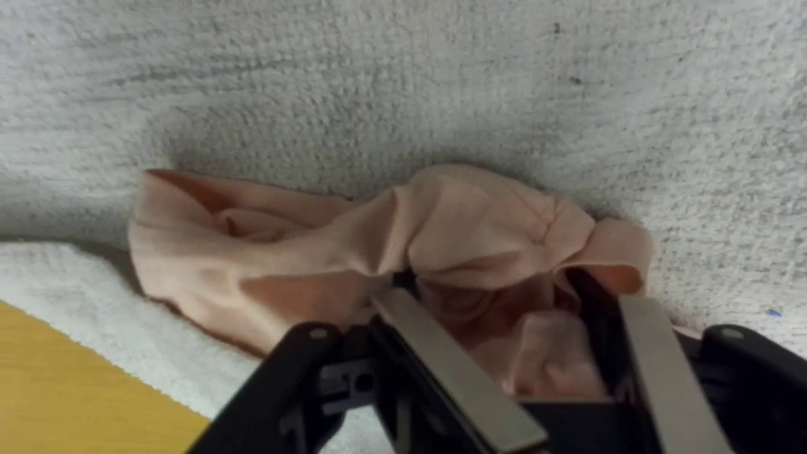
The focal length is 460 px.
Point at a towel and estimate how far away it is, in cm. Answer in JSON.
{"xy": [265, 257], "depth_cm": 15.2}
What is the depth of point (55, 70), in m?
0.153
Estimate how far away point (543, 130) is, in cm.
14.5
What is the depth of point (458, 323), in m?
0.152
